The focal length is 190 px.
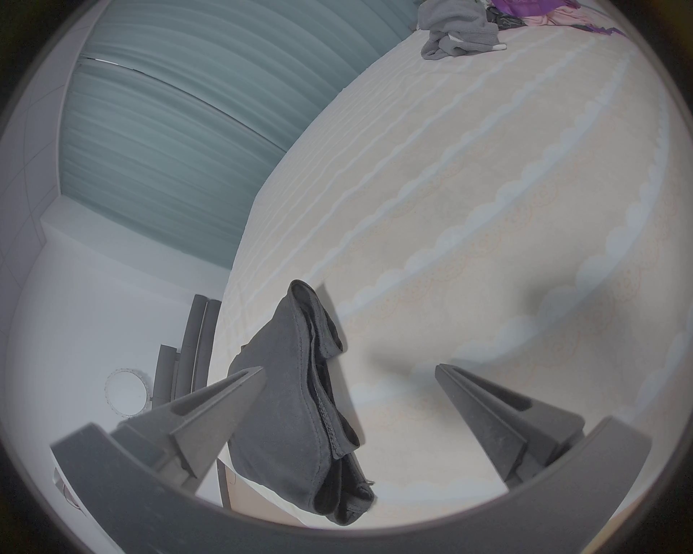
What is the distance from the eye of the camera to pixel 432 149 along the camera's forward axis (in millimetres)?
161

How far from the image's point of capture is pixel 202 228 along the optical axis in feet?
5.27

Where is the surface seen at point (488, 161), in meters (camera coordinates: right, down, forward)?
(0.116, -0.094, 0.113)

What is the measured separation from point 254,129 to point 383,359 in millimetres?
1618

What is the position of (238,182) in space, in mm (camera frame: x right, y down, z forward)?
(-912, -806, 1353)

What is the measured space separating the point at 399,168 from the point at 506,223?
0.13 m

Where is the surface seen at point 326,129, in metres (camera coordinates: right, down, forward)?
(-0.063, -0.486, 0.514)

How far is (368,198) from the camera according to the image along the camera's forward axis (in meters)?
0.21

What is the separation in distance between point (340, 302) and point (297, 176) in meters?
0.48

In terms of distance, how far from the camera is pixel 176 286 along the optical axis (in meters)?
1.61

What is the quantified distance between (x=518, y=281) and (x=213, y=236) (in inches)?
89.81

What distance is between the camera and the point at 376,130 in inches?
10.29

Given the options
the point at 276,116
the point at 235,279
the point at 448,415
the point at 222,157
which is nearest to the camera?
the point at 448,415

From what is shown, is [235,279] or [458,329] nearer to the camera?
[458,329]

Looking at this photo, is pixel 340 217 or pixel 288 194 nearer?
pixel 340 217

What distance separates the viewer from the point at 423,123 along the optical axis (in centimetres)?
18.4

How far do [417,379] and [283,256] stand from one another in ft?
0.97

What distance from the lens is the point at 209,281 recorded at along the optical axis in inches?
75.76

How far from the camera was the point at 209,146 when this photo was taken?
1052 mm

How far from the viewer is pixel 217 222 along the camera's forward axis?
1607 mm

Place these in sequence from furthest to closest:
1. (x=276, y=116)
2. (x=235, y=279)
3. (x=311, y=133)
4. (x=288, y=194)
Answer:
1. (x=276, y=116)
2. (x=311, y=133)
3. (x=235, y=279)
4. (x=288, y=194)

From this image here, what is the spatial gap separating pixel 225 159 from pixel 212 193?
1.154 ft

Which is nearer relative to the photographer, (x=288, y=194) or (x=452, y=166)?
(x=452, y=166)
